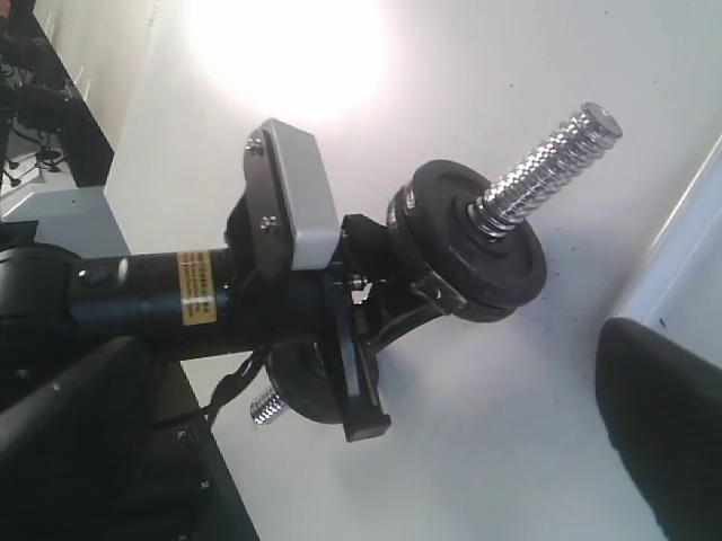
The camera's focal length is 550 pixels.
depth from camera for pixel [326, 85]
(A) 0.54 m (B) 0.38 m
A
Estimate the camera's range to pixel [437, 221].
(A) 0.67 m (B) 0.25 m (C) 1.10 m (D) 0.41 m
B
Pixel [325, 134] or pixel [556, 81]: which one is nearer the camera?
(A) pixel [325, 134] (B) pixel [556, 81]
B
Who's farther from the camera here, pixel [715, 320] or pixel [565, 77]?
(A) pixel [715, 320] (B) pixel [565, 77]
B
